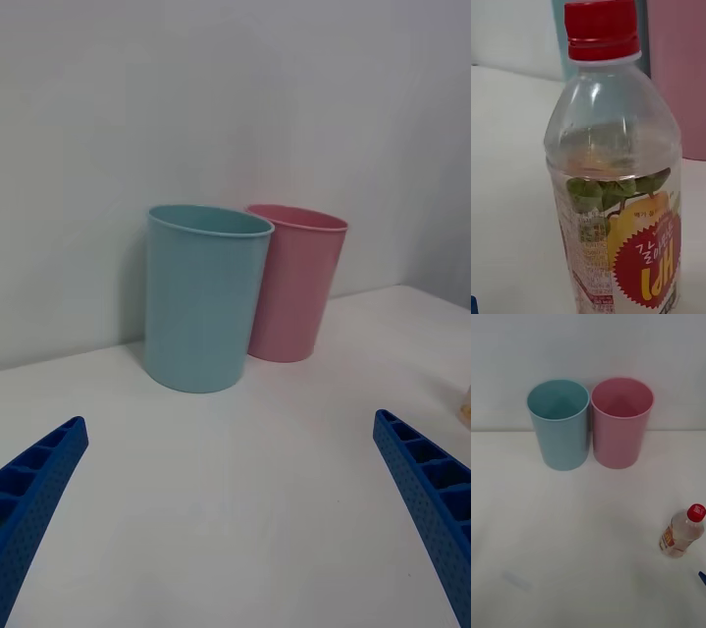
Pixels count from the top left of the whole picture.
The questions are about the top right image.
excess range of the spot at (527, 57) relative to the spot at (516, 99): 14 cm
line length the spot at (527, 57) to the spot at (515, 174): 50 cm
range to the spot at (515, 174): 49 cm
the bottle seen at (614, 201) observed depth: 17 cm
